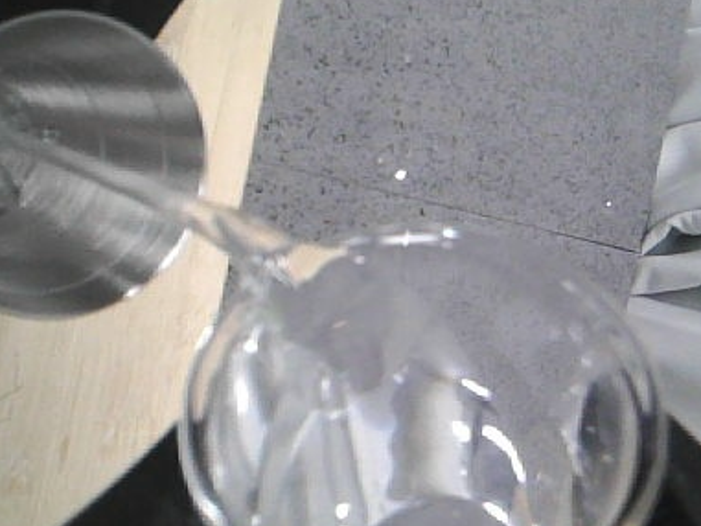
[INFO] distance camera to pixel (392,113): 16 inches
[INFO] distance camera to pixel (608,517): 4 inches
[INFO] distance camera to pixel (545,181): 19 inches
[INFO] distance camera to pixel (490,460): 5 inches
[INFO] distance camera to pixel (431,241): 4 inches
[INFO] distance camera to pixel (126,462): 12 inches
